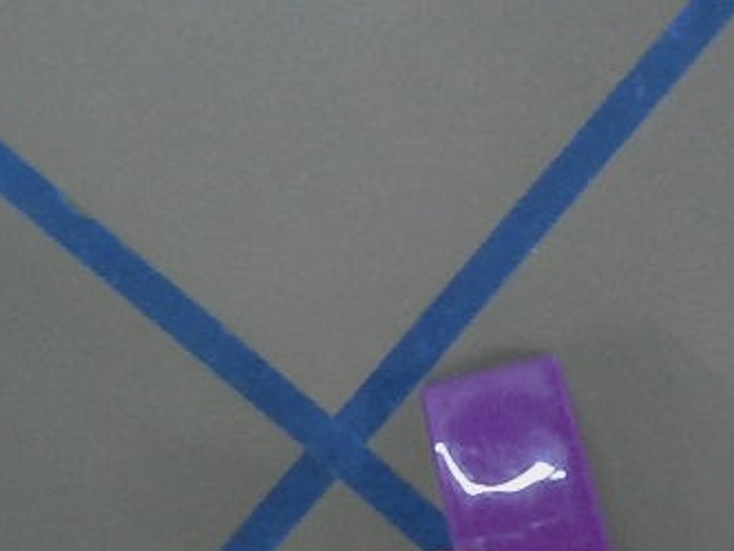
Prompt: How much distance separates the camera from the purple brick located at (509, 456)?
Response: It's roughly 20.8 centimeters from the lens.

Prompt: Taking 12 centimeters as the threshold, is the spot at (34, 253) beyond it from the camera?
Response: yes

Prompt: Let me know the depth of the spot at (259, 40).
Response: It's about 24.2 centimeters away.

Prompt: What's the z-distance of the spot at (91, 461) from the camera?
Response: Looks like 24.4 centimeters.

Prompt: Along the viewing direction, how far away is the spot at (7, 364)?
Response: 24.7 centimeters from the camera.

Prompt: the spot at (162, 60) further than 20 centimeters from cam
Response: yes

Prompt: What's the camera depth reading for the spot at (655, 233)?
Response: Estimated at 23.0 centimeters.

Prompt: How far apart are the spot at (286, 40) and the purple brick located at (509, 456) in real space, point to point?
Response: Best guess: 10.9 centimeters.

